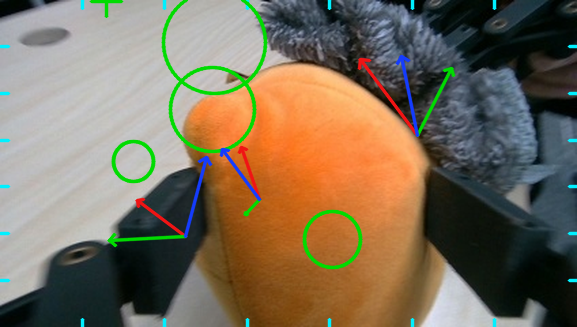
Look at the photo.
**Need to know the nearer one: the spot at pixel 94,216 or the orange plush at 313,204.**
the orange plush at 313,204

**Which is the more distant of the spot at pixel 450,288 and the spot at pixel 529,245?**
the spot at pixel 450,288

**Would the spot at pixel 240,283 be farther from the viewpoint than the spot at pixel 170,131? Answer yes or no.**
no

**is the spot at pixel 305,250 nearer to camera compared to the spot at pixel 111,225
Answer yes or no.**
yes

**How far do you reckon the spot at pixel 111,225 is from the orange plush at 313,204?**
16.3 cm

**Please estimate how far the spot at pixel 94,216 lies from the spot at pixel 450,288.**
22.5 cm

